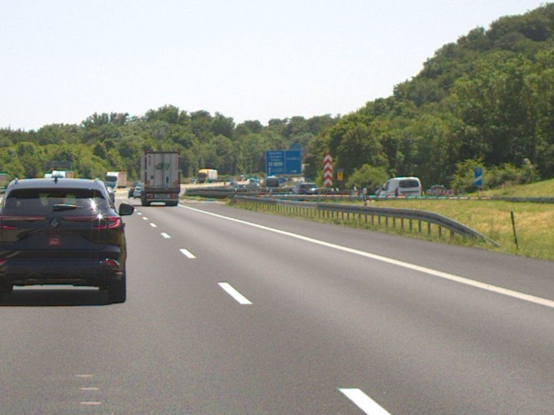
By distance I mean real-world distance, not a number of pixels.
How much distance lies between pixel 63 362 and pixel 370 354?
113 inches

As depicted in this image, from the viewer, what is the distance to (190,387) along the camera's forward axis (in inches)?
659

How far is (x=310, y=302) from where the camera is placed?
28.1 m

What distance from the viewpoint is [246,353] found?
19.6 m

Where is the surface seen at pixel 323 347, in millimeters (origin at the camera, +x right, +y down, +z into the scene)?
(428, 1283, 20670)

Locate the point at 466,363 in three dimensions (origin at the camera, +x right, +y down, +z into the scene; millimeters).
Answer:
(1604, 1309, 19056)

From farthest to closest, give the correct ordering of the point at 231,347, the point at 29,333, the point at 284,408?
the point at 29,333
the point at 231,347
the point at 284,408

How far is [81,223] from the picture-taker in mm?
26753

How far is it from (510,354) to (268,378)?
319cm

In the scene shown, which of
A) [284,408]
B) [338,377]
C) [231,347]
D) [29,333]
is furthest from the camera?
[29,333]

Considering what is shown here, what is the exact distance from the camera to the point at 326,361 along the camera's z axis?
18.9 m

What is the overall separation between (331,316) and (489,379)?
768cm

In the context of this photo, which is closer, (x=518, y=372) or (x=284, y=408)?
(x=284, y=408)

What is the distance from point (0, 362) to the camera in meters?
18.6

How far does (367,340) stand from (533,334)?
2.08m

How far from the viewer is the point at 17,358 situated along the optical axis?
1905 centimetres

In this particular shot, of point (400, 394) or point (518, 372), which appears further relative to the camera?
point (518, 372)

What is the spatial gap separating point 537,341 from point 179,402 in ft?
22.9

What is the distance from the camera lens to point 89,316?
81.5 ft

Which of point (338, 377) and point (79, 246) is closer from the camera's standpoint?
point (338, 377)

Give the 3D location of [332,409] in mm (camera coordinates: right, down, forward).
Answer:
(370, 1350, 15060)

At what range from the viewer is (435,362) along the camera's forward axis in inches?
748

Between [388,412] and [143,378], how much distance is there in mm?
2908
